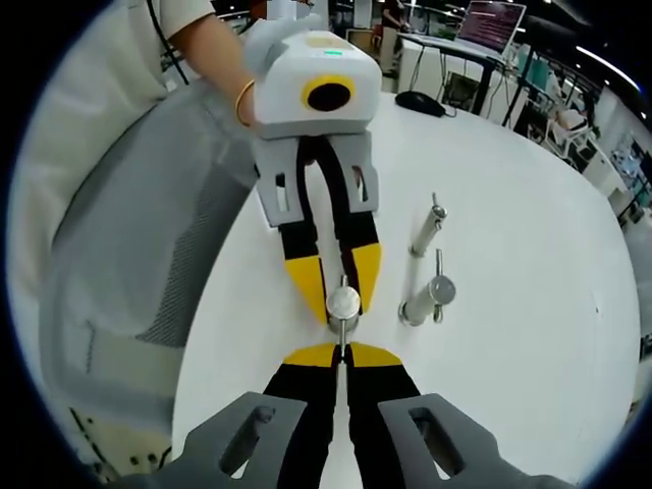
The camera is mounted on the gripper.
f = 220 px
point (272,346) or point (359,159) nearer to camera
point (359,159)
What distance separates point (325,187) from the camera? [centimetres] Leave out the unit.
24.9
What's the front-to-back distance from point (411,393) to point (189,131), relative to the camera? [centimetres] Leave out the unit.
13.6
What's the depth of point (346,121) in this frame? [centimetres] Leave out the unit.
10.7
Depth to point (312,341), please. [centimetres] Leave out the unit.
16.7
Not the pixel distance, the real one: how far is point (411,393) from point (346,121)? [centimetres] Leave out the unit.
13.3
